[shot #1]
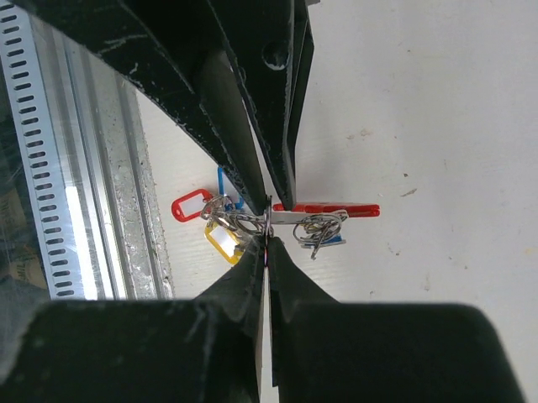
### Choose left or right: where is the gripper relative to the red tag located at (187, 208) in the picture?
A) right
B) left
A)

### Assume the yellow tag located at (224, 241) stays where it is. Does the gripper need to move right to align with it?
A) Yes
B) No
B)

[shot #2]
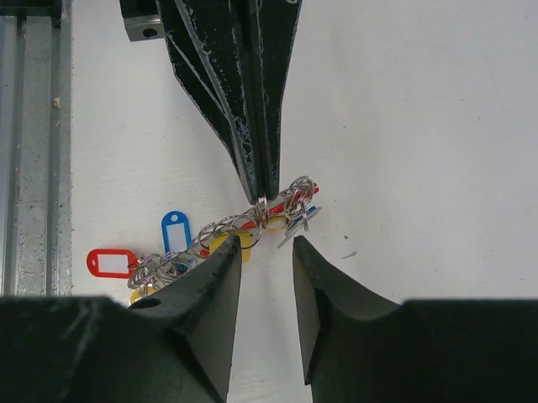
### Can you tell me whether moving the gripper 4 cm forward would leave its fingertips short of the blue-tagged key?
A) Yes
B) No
A)

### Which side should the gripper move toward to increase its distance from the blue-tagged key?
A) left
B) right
B)

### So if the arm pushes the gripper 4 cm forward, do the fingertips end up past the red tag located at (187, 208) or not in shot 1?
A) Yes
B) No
B)

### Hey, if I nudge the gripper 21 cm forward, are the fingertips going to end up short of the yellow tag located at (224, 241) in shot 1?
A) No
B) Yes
A)

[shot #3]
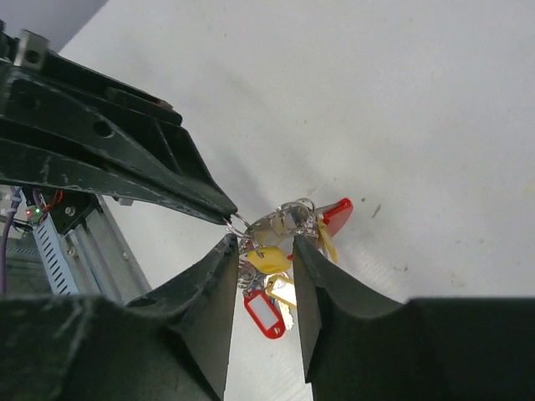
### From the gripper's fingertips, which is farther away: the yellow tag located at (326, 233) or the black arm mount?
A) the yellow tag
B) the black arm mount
B)

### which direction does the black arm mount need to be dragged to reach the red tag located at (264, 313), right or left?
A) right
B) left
A)

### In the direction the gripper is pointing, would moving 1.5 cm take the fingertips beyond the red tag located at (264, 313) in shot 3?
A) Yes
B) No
B)

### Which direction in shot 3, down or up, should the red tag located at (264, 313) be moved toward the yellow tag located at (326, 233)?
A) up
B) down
A)

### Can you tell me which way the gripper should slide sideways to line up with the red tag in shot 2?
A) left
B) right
A)

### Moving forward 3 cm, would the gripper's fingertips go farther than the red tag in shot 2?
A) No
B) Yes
A)

